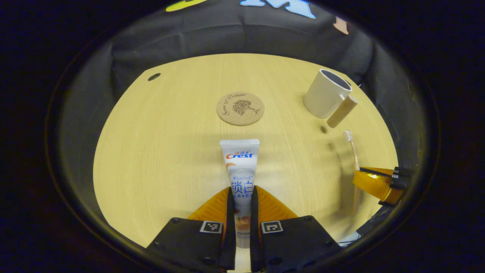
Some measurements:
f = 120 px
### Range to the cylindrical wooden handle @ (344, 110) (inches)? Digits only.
5.7

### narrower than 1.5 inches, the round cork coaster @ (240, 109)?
no

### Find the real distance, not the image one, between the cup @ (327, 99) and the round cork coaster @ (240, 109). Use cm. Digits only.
17.4

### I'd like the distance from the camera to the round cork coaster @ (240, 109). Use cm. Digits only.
21.7

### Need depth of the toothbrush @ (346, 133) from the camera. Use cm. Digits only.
15.8

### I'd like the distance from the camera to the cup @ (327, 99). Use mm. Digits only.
179

